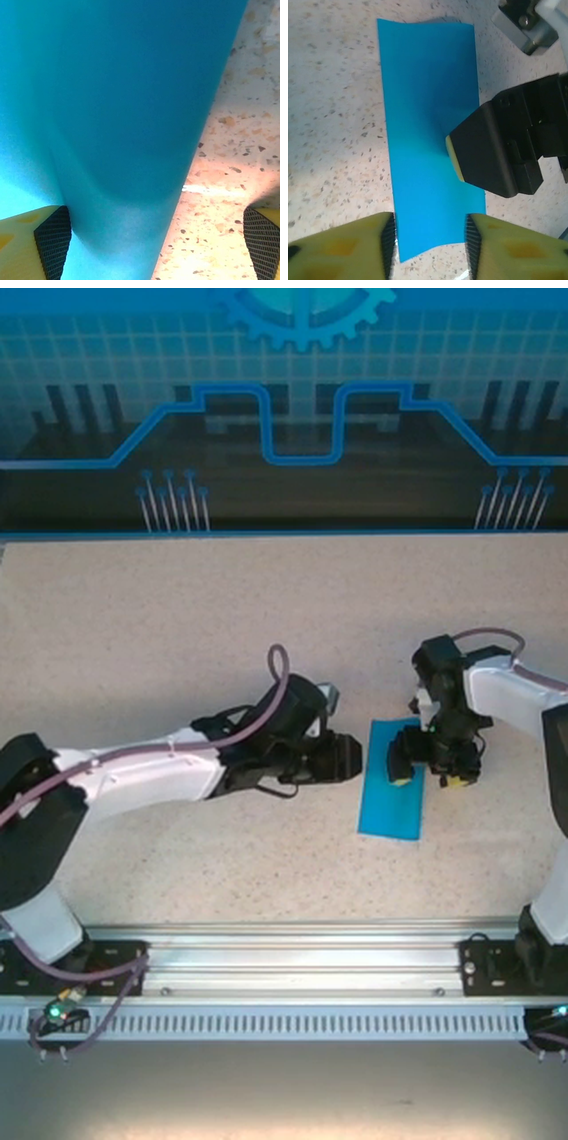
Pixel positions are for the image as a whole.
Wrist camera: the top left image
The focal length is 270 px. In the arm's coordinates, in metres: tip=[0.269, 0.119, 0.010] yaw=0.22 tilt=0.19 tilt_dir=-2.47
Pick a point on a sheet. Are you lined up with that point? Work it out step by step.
Sheet: at (86, 75)
Spot straight below the gripper: (159, 216)
Gap right in the picture ≈ -0.019 m
Gap up in the picture ≈ 0.051 m
Picture right, in the arm's axes = (cos(yaw), sin(yaw)) = (cos(0.22), sin(0.22)) = (0.976, 0.218)
Picture up, in the arm's axes = (-sin(yaw), cos(yaw)) = (-0.218, 0.976)
Move = gap right × picture right + gap up × picture up = -0.019 × (0.976, 0.218) + 0.051 × (-0.218, 0.976) = (-0.030, 0.046) m
New position = tip + move = (0.269, 0.119) + (-0.030, 0.046) = (0.239, 0.165) m
Length of the move = √((-0.030)² + 0.046²) = 0.055 m
Lined up (within 0.02 m)? 0.055 ≥ 0.02, so no
